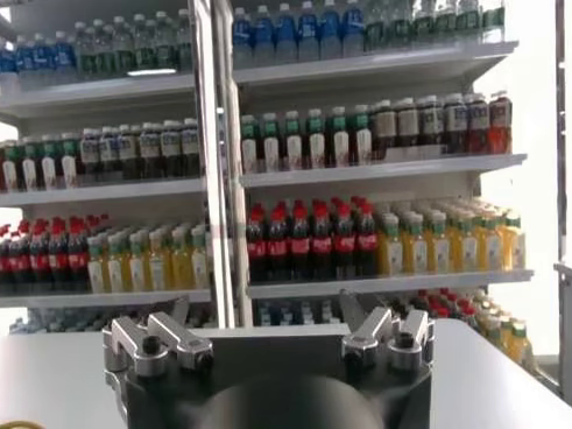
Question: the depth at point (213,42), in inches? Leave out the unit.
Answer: 44

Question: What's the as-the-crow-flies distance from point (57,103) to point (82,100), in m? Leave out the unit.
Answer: 0.09

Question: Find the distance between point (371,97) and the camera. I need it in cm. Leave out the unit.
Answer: 151

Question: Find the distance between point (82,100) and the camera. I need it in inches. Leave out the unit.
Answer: 51

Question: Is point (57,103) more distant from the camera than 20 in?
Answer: yes

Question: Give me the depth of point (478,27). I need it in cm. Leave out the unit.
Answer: 125

